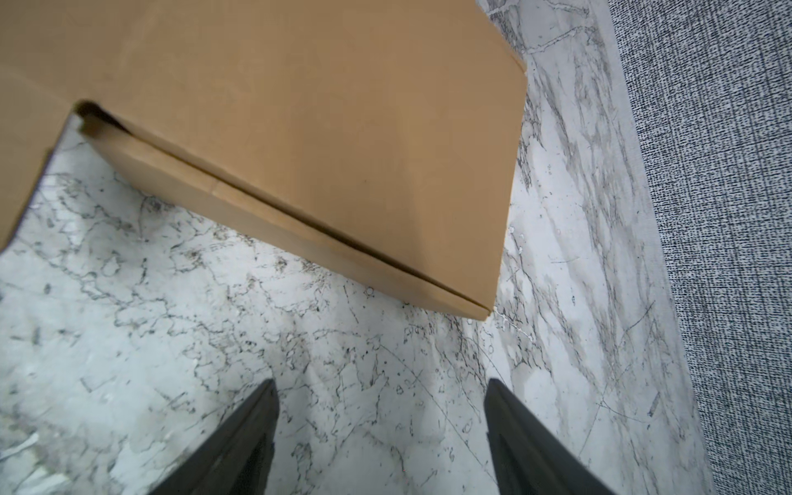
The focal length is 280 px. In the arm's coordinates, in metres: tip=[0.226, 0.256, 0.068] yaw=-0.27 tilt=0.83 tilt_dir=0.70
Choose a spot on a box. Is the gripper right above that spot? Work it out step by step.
Box: at (323, 122)
Spot straight below the gripper: (323, 361)
Error right in the image ≈ -0.025 m
Error up in the image ≈ 0.086 m
Image right, in the arm's axes = (cos(yaw), sin(yaw)) = (cos(-0.27), sin(-0.27)) = (0.964, -0.267)
Image up, in the arm's axes = (-sin(yaw), cos(yaw)) = (0.267, 0.964)
Move = error right × image right + error up × image up = -0.025 × (0.964, -0.267) + 0.086 × (0.267, 0.964) = (-0.001, 0.090) m
Target = tip + move = (0.226, 0.256) + (-0.001, 0.090) = (0.225, 0.346) m
Distance to move = √((-0.001)² + 0.090²) = 0.090 m
Lined up (within 0.02 m)? 0.090 ≥ 0.02, so no
